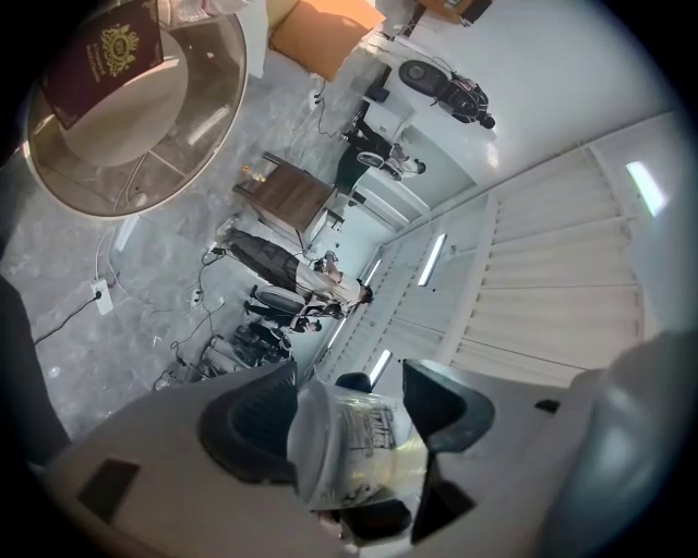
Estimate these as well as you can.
Point (220,293) has a depth from the camera of 6.2 feet.
The additional distance from the camera to point (422,320), beyond point (242,250), is 4.3 feet.
Going straight from point (267,207) to point (242,250) covers 1.7 feet.
